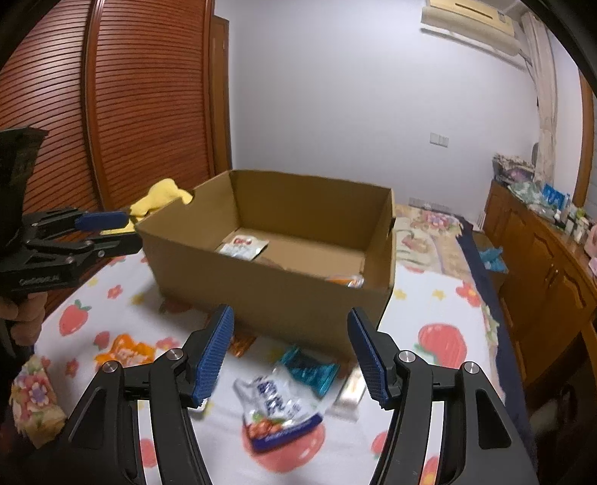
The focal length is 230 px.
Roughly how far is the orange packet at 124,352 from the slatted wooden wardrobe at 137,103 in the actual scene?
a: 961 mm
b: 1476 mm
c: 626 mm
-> a
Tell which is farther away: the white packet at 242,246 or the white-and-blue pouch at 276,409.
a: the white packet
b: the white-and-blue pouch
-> a
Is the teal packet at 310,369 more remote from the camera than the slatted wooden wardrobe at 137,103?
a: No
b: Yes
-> a
